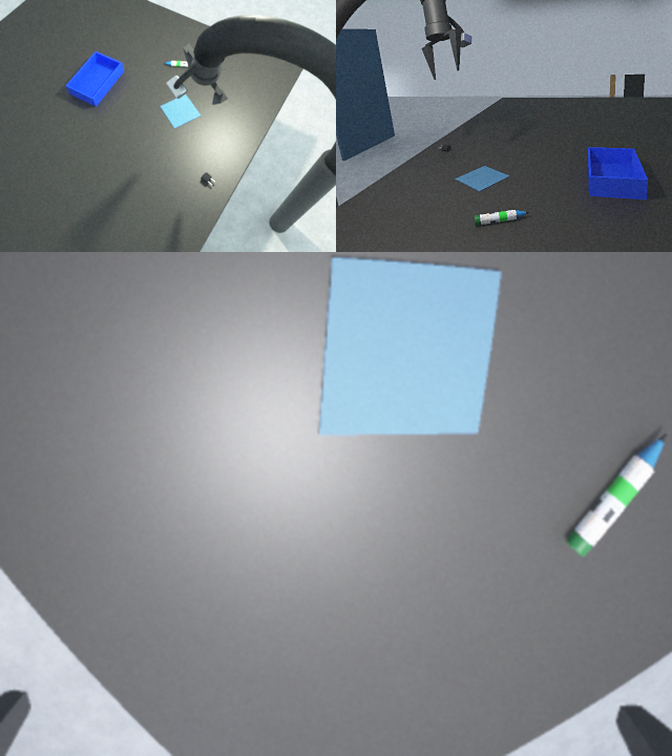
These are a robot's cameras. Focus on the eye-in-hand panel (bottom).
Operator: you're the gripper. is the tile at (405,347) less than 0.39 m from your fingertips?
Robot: yes
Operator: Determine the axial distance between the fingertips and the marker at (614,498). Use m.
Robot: approximately 0.314 m
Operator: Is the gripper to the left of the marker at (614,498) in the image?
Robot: yes
